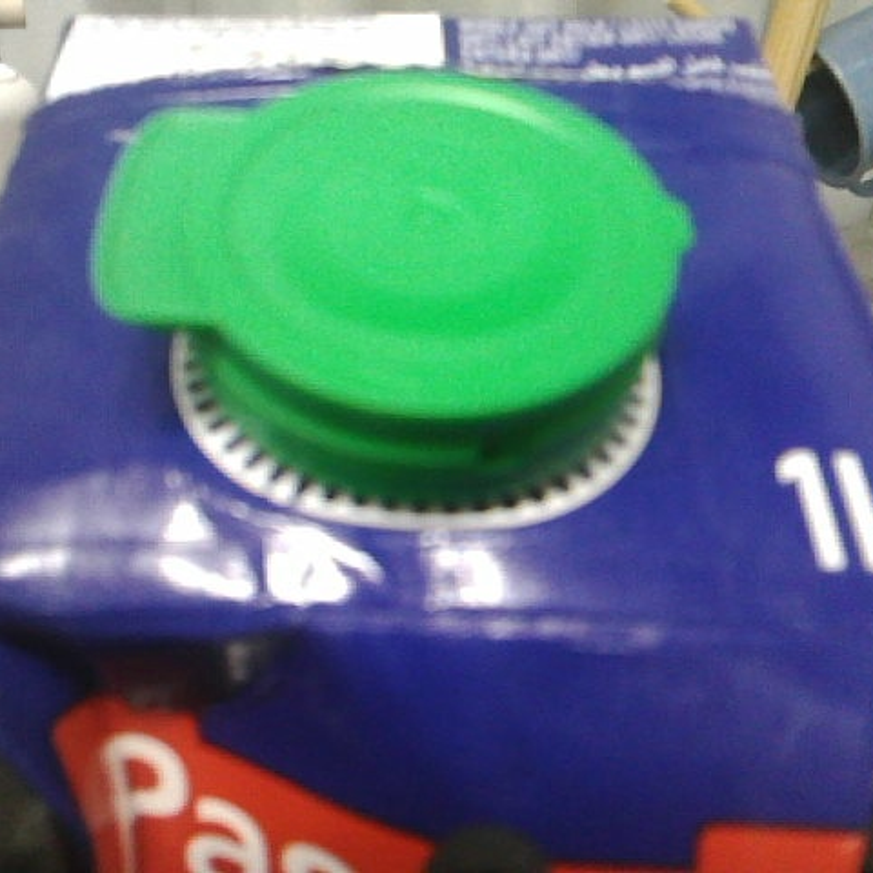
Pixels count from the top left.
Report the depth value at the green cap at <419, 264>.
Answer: Approx. 0.057m
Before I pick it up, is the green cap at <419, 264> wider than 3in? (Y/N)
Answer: N
